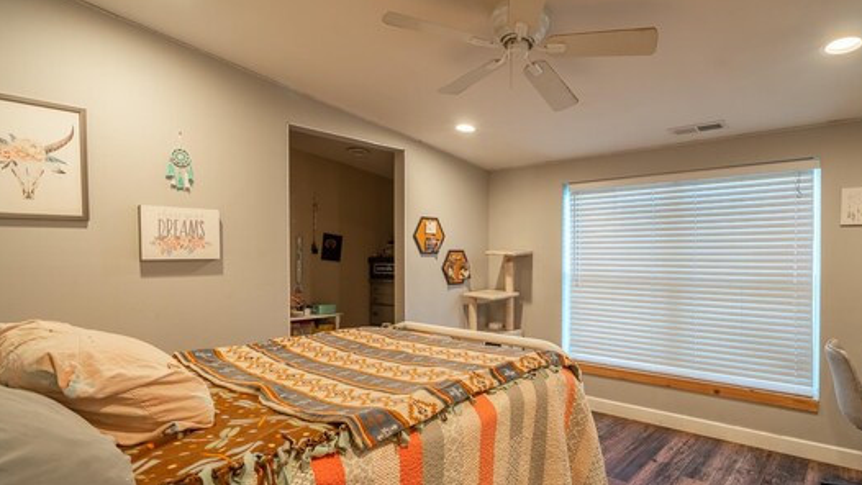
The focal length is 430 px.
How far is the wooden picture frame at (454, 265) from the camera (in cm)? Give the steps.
Edge pixels: (456, 249), (456, 285)
Actual size ≈ 34.3 cm
Apparent size = 285 − 249 = 36 px
Depth = focal length × actual size ÷ apparent size = 430 × 34.3 ÷ 36 = 409.7 cm
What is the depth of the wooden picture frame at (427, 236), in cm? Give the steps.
Edge pixels: (428, 216), (428, 256)
Actual size ≈ 34.6 cm
Apparent size = 256 − 216 = 40 px
Depth = focal length × actual size ÷ apparent size = 430 × 34.6 ÷ 40 = 371.9 cm
